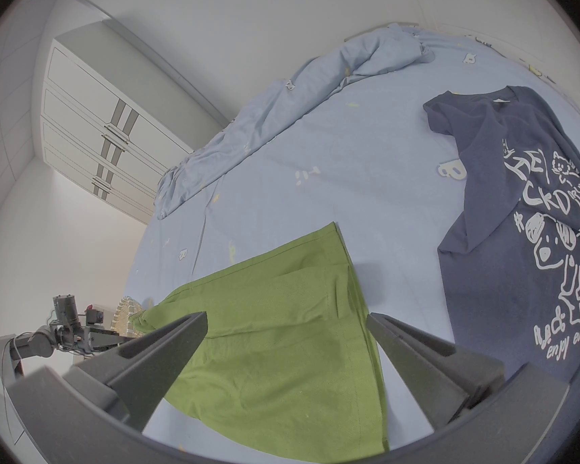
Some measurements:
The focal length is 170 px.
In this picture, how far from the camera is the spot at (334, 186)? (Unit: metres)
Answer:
0.255 metres
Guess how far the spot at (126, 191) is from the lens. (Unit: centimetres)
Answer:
134.8 centimetres
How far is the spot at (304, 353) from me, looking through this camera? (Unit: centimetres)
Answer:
16.3 centimetres
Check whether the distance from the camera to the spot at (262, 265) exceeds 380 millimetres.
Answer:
no
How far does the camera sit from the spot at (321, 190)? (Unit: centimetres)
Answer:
26.7 centimetres
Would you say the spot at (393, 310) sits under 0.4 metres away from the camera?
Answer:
yes
